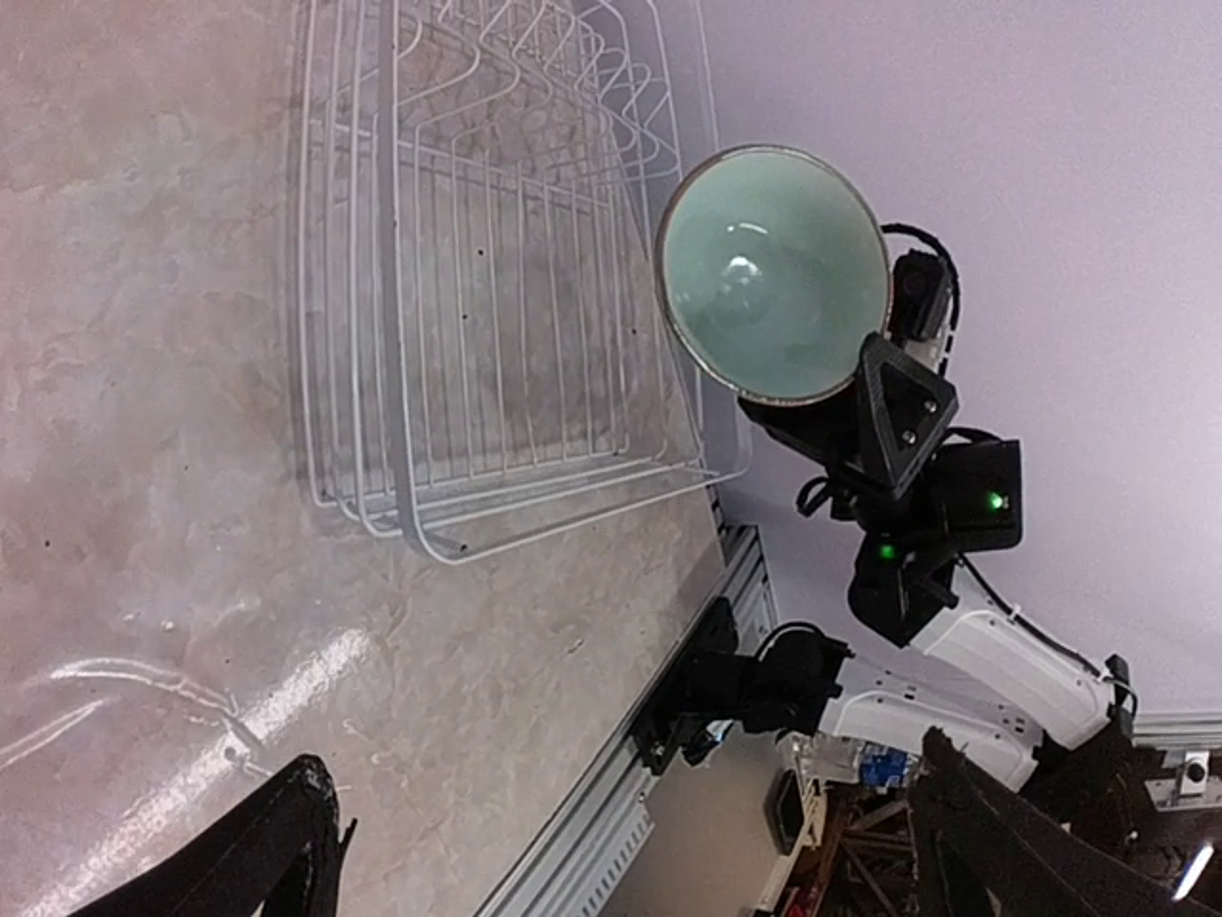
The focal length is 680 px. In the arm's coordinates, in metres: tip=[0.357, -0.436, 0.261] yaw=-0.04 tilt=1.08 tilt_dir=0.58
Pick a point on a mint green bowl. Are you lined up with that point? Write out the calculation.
Mint green bowl: at (774, 266)
Where the gripper would land if lowered vertically: (130, 616)
Error right in the image ≈ 0.208 m
Error up in the image ≈ 0.157 m
Image right, in the arm's axes = (cos(yaw), sin(yaw)) = (cos(-0.04), sin(-0.04)) = (0.999, -0.040)
Image up, in the arm's axes = (-sin(yaw), cos(yaw)) = (0.040, 0.999)
Move = error right × image right + error up × image up = 0.208 × (0.999, -0.040) + 0.157 × (0.040, 0.999) = (0.214, 0.149) m
Goal = tip + move = (0.357, -0.436) + (0.214, 0.149) = (0.571, -0.287) m
Length of the move = √(0.214² + 0.149²) = 0.261 m
Lined up (within 0.02 m)? 0.261 ≥ 0.02, so no
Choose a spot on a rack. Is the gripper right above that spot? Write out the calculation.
Rack: at (499, 396)
Where the gripper would land if lowered vertically: (130, 616)
Error right in the image ≈ 0.234 m
Error up in the image ≈ 0.121 m
Image right, in the arm's axes = (cos(yaw), sin(yaw)) = (cos(-0.04), sin(-0.04)) = (0.999, -0.040)
Image up, in the arm's axes = (-sin(yaw), cos(yaw)) = (0.040, 0.999)
Move = error right × image right + error up × image up = 0.234 × (0.999, -0.040) + 0.121 × (0.040, 0.999) = (0.239, 0.112) m
Goal = tip + move = (0.357, -0.436) + (0.239, 0.112) = (0.596, -0.324) m
Length of the move = √(0.239² + 0.112²) = 0.264 m
Lined up (within 0.02 m)? 0.264 ≥ 0.02, so no
